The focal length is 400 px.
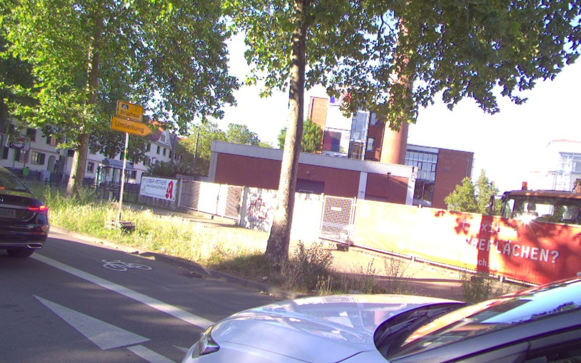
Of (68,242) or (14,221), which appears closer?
(14,221)

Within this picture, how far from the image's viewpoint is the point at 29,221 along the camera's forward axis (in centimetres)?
613

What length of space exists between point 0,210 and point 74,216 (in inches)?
260

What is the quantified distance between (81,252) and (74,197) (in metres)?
5.95

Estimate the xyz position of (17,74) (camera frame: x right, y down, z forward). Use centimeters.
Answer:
(-2110, -784, 3260)

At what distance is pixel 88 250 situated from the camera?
8.63 metres

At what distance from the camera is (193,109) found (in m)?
19.9

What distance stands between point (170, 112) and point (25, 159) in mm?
47418

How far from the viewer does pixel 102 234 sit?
10.4 m

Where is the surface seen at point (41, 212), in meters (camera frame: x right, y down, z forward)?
(-3.87, 0.48, 6.41)

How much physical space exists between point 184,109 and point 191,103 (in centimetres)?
47

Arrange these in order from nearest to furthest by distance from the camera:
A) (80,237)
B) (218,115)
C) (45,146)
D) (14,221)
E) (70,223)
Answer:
1. (14,221)
2. (80,237)
3. (70,223)
4. (218,115)
5. (45,146)

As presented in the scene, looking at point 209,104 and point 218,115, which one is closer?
point 218,115

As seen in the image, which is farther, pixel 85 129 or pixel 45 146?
pixel 45 146

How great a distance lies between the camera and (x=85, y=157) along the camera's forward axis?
16.5 metres

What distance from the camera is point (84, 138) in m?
16.3

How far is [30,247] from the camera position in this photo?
244 inches

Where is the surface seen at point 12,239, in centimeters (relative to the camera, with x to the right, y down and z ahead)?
(-398, 81, 589)

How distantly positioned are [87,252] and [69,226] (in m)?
3.35

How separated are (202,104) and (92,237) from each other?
39.4ft

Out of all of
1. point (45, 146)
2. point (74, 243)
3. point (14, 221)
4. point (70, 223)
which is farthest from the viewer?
point (45, 146)

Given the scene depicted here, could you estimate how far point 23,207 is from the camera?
6029 millimetres

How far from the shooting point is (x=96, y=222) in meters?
11.9
